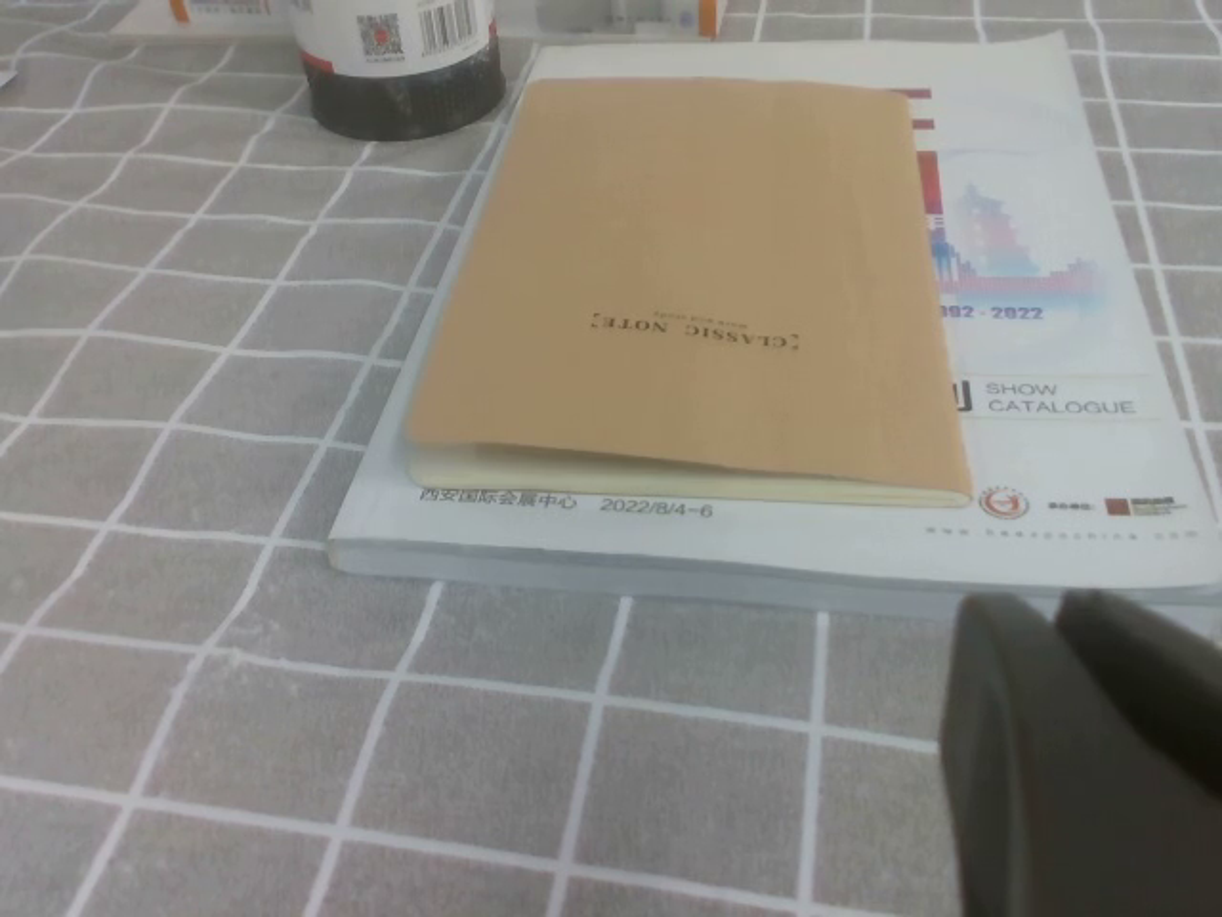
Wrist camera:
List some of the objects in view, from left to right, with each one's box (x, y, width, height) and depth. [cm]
black bottle: [290, 0, 216, 141]; 45.4 cm
white catalogue book: [328, 36, 894, 579]; 29.3 cm
brown notebook: [407, 80, 565, 426]; 33.9 cm

